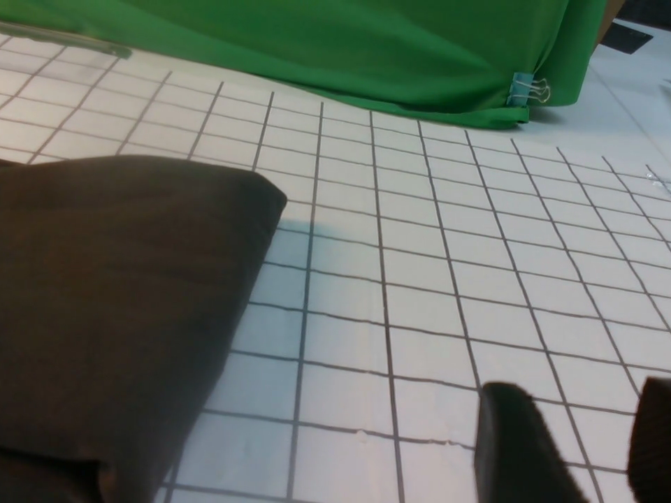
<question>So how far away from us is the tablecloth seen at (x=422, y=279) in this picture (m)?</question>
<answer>0.406 m.</answer>
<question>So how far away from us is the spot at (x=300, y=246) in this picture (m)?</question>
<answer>0.413 m.</answer>
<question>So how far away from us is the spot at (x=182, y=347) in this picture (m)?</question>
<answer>0.263 m.</answer>
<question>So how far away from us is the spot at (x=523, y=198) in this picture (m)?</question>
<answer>0.533 m.</answer>
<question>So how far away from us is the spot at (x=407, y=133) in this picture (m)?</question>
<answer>0.607 m.</answer>
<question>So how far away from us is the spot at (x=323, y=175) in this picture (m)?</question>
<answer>0.503 m.</answer>
